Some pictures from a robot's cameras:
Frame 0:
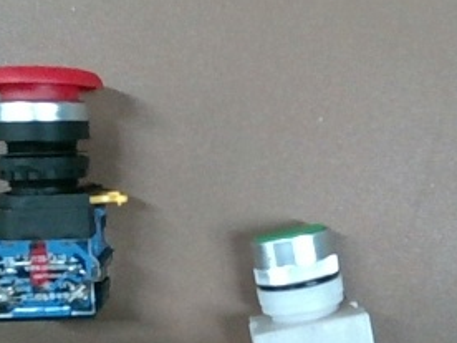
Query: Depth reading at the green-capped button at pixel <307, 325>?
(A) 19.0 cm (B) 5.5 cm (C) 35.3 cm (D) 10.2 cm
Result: A
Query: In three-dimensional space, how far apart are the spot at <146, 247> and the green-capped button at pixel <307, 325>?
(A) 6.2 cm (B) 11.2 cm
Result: A
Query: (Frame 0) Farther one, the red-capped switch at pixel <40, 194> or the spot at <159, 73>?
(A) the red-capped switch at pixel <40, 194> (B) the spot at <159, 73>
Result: B
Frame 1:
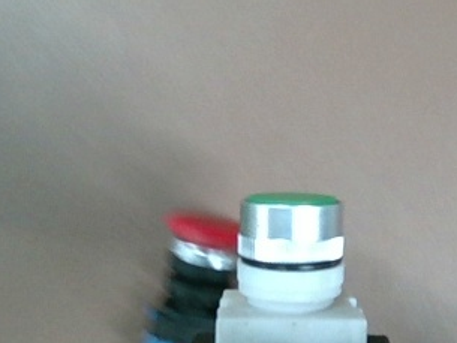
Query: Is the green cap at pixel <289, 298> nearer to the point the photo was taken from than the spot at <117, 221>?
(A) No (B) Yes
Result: B
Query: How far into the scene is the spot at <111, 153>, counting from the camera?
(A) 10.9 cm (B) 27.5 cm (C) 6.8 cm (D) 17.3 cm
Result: B
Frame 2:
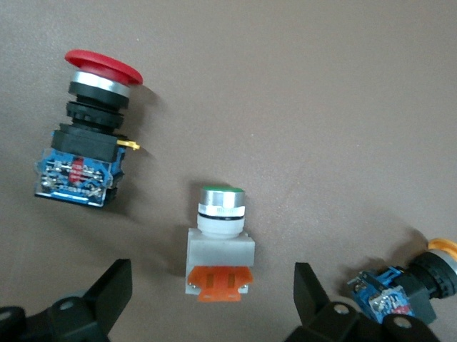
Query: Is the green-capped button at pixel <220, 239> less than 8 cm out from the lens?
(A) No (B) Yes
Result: A
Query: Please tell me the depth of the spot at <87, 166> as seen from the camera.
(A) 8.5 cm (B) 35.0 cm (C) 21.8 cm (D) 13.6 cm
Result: D
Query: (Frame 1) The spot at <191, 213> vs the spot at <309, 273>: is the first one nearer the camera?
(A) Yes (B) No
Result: B
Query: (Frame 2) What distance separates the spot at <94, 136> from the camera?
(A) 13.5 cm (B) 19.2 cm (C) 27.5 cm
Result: A
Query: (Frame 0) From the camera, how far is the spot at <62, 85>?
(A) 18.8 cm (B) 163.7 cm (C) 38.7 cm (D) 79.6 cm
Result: A
